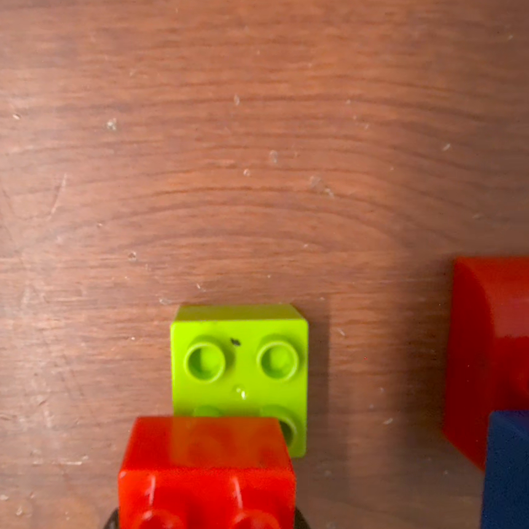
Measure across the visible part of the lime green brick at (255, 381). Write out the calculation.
Physical size ≈ 3.1 cm
Edge pixels: (172, 381), (307, 381)
Size in pixels = 307 - 172 = 135 px
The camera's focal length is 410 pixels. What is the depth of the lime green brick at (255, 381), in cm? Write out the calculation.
Depth = focal length × physical size / size in pixels = 410 × 3.1 / 135 = 9.4 cm
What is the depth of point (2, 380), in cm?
11.8
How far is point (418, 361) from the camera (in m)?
0.113
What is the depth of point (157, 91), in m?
0.103
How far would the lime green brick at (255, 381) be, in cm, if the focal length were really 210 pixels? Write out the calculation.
Depth = focal length × physical size / size in pixels = 210 × 3.1 / 135 = 4.8 cm
